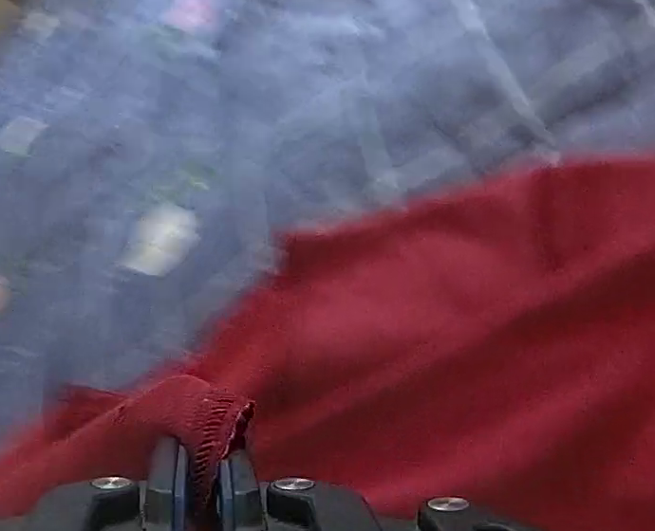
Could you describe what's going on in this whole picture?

A dark gripper at the bottom of the view is pinching the edge of a red cloth. The cloth spreads across the lower right over a blue-grey fabric with pale patches, which looks blurry.

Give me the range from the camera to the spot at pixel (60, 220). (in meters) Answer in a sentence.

I'd say 0.524 m.

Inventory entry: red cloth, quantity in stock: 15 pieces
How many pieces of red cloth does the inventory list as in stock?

The inventory lists 15 pieces of red cloth in stock.

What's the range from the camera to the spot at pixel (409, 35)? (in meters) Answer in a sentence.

I'd say 0.351 m.

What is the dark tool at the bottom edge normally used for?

Gripping and holding things

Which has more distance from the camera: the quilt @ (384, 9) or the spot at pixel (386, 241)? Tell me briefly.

The quilt @ (384, 9), I'd say.

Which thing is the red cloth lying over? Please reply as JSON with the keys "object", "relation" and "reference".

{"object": "red cloth", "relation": "on", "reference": "blue-grey patterned fabric"}

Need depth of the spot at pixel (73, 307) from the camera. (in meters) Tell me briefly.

0.441 m, roughly.

